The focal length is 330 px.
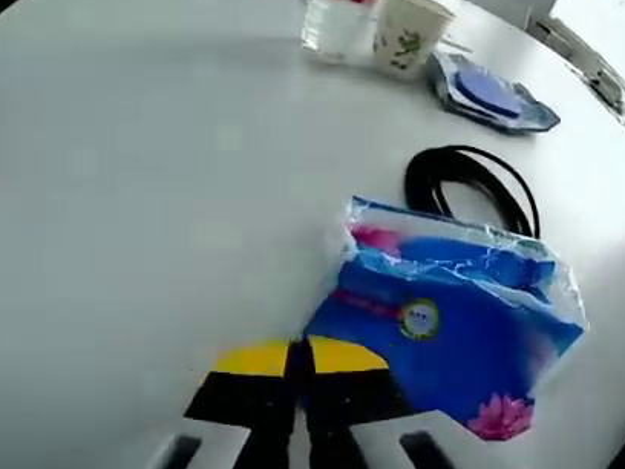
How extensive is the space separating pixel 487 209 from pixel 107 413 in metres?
0.26

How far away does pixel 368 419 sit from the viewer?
67mm

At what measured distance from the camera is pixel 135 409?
0.333 feet

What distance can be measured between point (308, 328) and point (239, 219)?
6.4cm

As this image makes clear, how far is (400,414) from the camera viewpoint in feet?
0.22

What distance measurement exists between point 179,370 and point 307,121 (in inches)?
6.73

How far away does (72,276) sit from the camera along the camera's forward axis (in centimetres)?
11.9

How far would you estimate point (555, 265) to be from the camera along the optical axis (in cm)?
14.3

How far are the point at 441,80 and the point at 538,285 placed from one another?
8.61 inches

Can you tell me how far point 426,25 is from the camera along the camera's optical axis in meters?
0.22

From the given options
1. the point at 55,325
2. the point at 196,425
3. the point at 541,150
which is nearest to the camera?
the point at 196,425

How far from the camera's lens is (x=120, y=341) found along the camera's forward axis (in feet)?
0.37

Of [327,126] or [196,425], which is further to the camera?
[327,126]

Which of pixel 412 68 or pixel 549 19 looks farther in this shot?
pixel 549 19

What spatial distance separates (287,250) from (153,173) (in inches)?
3.28

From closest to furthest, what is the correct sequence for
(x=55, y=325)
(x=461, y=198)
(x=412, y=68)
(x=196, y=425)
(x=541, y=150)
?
(x=196, y=425) → (x=55, y=325) → (x=461, y=198) → (x=412, y=68) → (x=541, y=150)

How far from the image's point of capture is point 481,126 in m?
0.28

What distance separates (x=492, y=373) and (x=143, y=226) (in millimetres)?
175

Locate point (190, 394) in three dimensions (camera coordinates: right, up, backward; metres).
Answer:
(-0.047, -0.065, -0.112)

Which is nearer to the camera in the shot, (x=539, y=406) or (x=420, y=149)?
(x=539, y=406)

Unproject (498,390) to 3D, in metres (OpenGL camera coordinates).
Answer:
(0.083, -0.072, -0.117)

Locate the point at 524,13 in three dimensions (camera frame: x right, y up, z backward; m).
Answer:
(1.086, 1.051, -1.070)

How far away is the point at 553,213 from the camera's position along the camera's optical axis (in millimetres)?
245
